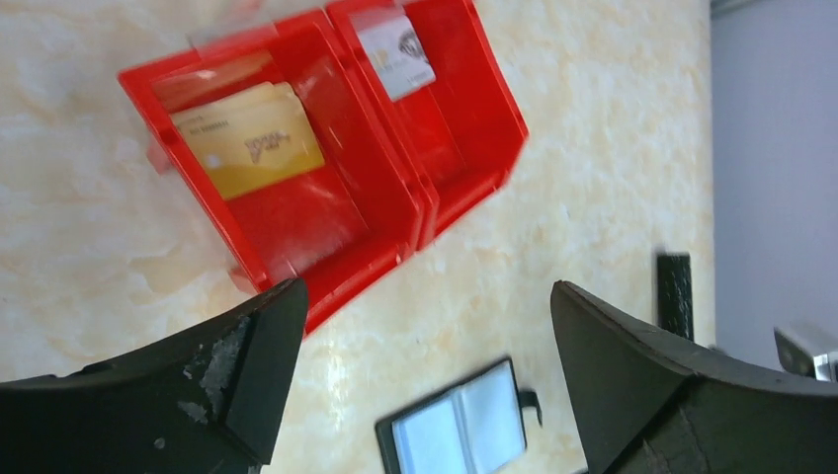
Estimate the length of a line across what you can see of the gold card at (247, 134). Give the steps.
Actual size ≈ 5.6 cm
Edges: (238, 107), (266, 185)
Size in the image = sqrt((266 - 238)^2 + (185 - 107)^2) = 83 px
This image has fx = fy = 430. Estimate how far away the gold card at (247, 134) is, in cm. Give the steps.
Distance from the camera = focal length * actual size / size in the image = 430 * 5.6 / 83 = 29.0 cm
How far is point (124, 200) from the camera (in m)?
0.263
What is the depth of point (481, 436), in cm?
40.6
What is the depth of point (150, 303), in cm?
26.9
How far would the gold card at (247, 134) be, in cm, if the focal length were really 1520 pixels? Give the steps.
Distance from the camera = focal length * actual size / size in the image = 1520 * 5.6 / 83 = 102.6 cm
